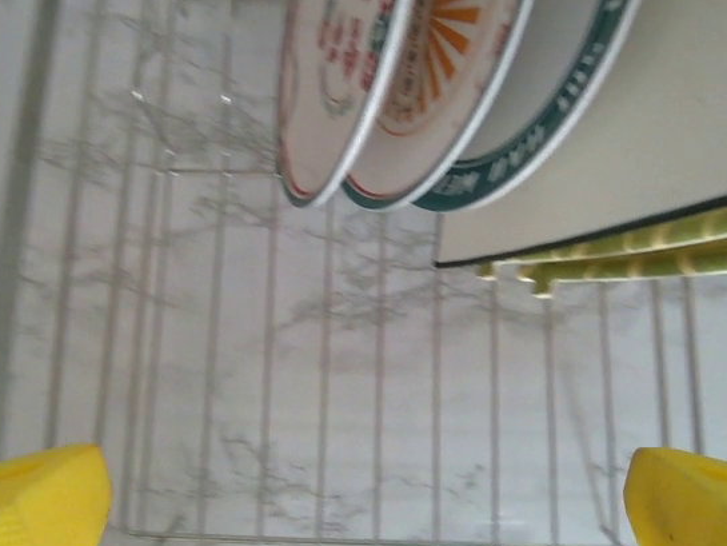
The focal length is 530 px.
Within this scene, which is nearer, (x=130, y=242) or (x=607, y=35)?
(x=607, y=35)

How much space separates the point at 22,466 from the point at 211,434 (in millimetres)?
227

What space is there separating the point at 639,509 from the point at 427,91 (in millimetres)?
187

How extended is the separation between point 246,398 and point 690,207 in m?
0.237

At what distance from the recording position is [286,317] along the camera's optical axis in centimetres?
30.8

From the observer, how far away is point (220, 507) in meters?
0.291

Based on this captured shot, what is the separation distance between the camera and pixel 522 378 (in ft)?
0.990

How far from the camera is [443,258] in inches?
10.66

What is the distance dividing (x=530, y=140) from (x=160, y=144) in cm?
22.8

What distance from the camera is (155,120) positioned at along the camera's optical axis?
327 mm

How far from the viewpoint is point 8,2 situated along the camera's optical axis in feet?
1.116

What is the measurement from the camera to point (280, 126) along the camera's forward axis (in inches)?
12.44

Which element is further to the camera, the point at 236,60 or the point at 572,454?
the point at 236,60

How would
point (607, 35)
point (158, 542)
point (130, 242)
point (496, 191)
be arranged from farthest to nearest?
point (130, 242) → point (158, 542) → point (496, 191) → point (607, 35)

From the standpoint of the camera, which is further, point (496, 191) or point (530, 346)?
point (530, 346)

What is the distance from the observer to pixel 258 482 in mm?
293

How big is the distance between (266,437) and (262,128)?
18.5cm

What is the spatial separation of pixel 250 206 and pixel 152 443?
0.148 m

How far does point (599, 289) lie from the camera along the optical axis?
309 millimetres

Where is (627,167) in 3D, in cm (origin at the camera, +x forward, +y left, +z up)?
(18.7, -9.5, 3.8)

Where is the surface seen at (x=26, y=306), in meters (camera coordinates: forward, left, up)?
(0.310, 0.201, -0.020)

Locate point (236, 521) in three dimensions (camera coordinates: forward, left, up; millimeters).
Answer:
(290, 70, -138)

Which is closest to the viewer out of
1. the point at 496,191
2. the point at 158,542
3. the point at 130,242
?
the point at 496,191
